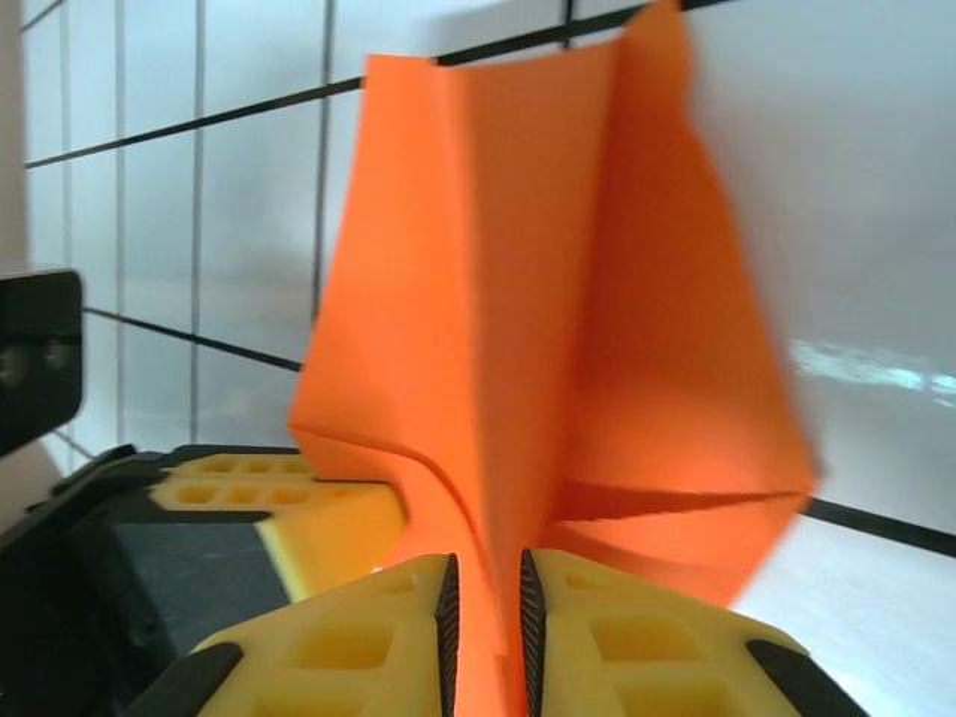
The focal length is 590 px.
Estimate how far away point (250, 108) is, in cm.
24.0
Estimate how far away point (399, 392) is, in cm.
15.5
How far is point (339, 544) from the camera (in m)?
0.151
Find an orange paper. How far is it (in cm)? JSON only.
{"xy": [542, 357], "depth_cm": 12.9}
